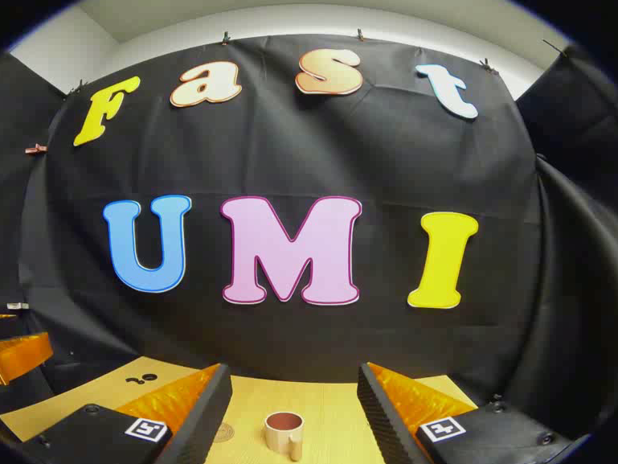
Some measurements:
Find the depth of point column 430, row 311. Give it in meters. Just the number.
0.621

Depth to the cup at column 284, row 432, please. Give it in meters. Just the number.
0.321

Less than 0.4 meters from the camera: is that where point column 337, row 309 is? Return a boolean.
False

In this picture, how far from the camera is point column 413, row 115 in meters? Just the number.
0.603

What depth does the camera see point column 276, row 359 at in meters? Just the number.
0.661

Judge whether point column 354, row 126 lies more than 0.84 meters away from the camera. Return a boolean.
False

